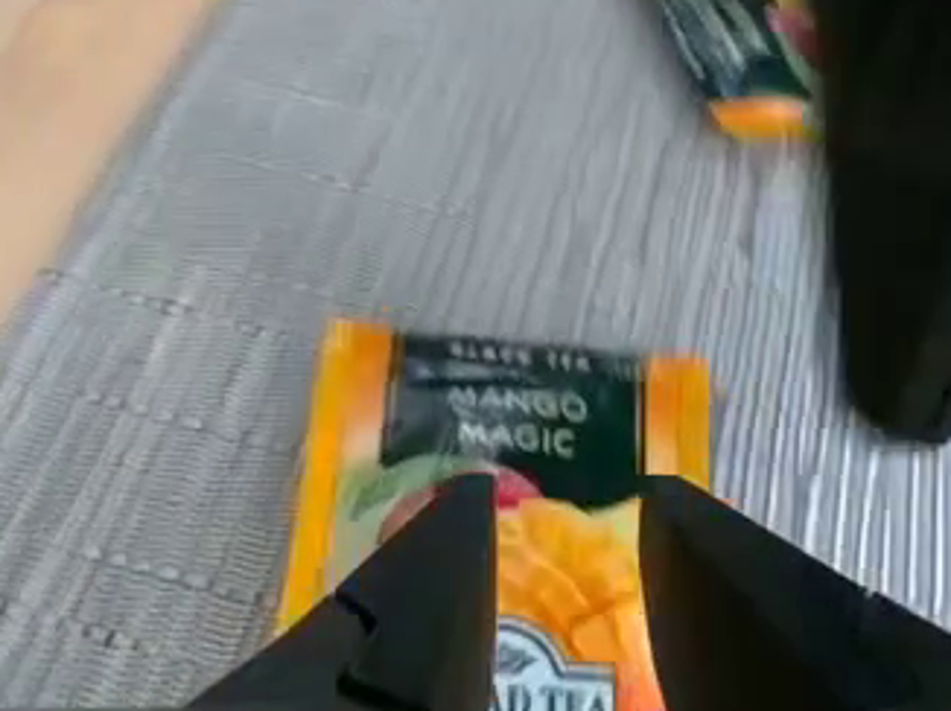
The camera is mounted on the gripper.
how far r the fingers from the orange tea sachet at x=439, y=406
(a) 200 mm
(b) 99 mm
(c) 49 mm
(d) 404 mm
(c)
